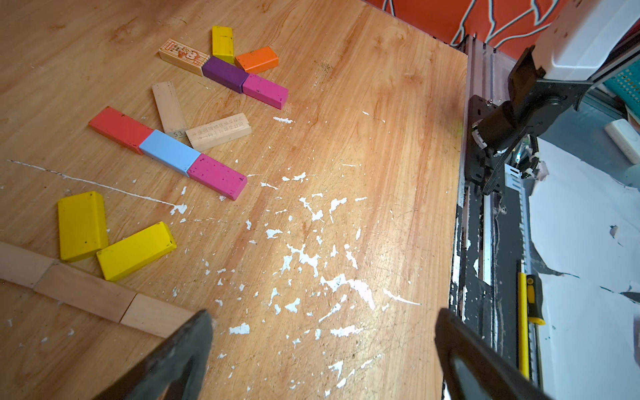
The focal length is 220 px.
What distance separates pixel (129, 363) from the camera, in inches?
7.8 in
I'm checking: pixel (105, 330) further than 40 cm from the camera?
Nope
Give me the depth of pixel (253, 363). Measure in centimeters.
21.8 cm
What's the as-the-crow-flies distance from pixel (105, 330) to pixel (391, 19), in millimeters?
670 mm
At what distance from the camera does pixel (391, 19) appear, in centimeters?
50.6 cm
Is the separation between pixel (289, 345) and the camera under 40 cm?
Yep
